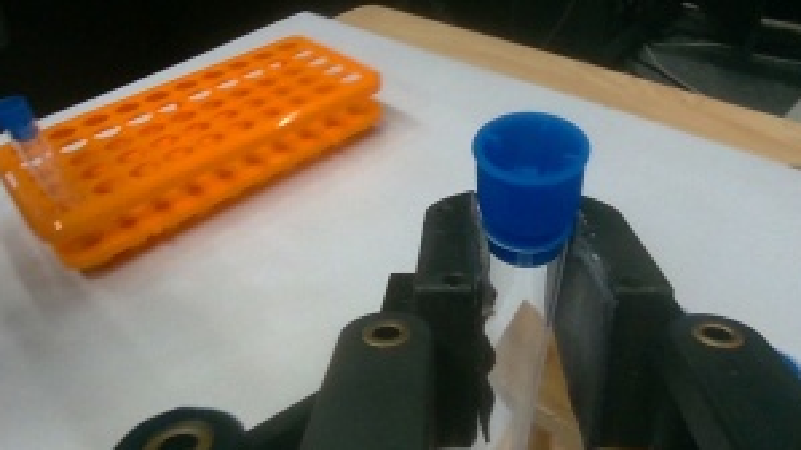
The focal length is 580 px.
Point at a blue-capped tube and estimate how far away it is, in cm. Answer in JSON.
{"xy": [529, 145], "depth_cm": 7.4}
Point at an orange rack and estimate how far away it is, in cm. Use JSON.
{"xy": [170, 151], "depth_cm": 37.1}
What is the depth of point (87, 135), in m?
0.39
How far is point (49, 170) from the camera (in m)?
0.32
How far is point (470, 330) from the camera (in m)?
0.07
